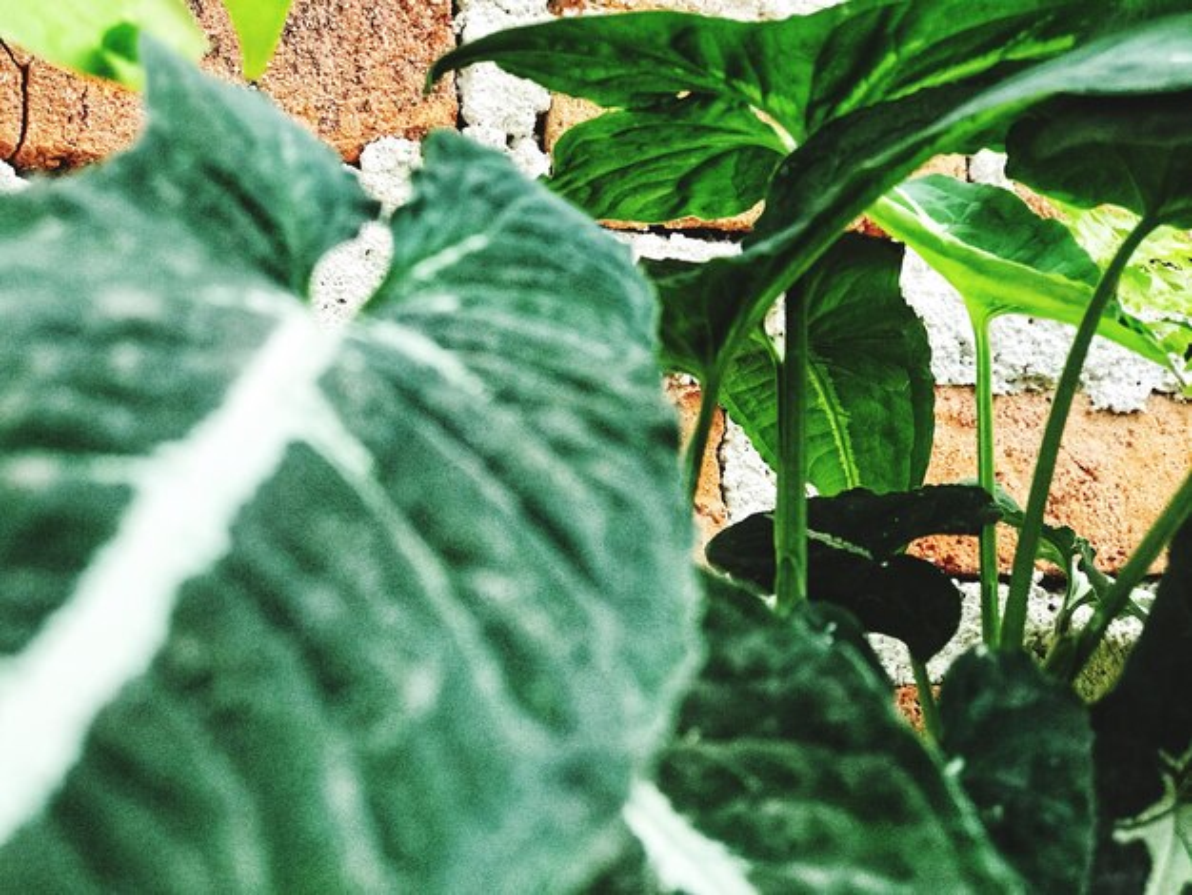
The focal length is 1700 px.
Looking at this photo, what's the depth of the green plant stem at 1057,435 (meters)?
Roughly 0.445 m.

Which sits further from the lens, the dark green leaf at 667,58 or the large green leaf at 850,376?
The large green leaf lies farther out.

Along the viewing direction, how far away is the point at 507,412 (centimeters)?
I'd say 29.7 cm.

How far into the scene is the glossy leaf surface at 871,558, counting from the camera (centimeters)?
47.6 cm.

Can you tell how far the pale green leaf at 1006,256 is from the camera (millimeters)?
Roughly 563 mm.

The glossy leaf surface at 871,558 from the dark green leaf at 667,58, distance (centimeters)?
approx 15.0 cm

